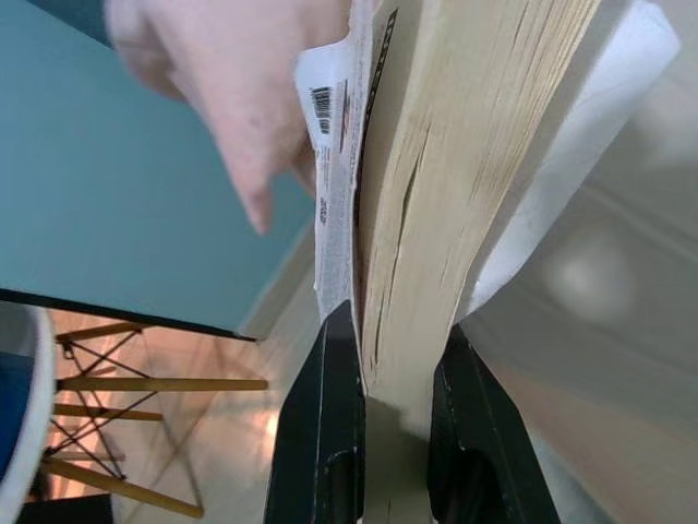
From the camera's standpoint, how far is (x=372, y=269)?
2.63 inches

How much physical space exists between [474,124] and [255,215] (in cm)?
33.6

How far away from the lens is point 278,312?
44.42 inches

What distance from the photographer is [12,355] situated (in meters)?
0.866

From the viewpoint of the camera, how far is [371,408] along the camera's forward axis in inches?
2.85

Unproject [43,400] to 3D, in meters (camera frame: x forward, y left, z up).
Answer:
(0.747, 0.521, -0.244)

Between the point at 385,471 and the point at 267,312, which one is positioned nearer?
the point at 385,471

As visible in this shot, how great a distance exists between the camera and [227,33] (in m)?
0.294

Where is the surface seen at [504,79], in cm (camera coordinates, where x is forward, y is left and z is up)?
(6.3, -2.2, 2.5)

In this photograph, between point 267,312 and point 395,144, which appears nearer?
point 395,144

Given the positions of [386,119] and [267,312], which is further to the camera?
[267,312]

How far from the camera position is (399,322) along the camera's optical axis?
0.069 metres

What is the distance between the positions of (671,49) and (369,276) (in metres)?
0.062

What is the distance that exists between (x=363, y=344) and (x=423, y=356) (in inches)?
0.40

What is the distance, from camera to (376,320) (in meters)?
0.069

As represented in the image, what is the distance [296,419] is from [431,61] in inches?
2.16

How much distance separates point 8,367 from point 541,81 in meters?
1.046

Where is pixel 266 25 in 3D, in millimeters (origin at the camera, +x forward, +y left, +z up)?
(295, 56, 155)

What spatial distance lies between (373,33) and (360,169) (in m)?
0.020

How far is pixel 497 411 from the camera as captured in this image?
68 mm

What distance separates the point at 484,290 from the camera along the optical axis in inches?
2.98
